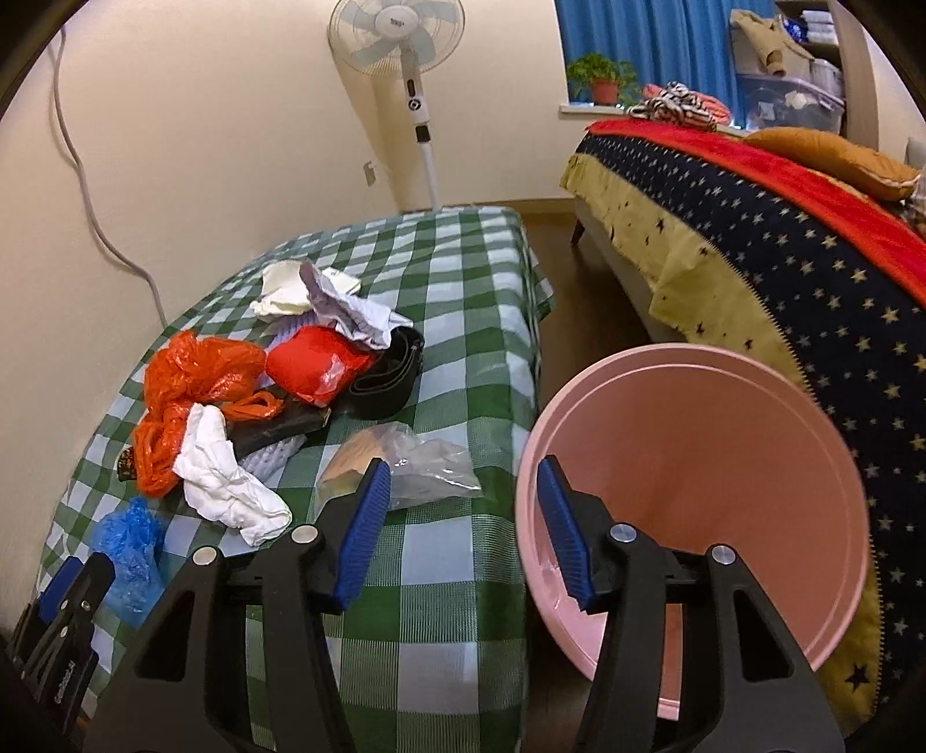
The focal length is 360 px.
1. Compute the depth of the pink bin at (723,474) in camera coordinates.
Close to 0.249m.
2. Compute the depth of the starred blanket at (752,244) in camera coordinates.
Close to 0.229m.
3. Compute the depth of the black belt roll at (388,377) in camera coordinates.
Close to 0.215m.
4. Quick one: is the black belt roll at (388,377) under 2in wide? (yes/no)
yes
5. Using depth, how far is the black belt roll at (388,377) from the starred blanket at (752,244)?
About 0.339m, straight-line.
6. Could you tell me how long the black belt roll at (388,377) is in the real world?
It comes to about 0.068m.
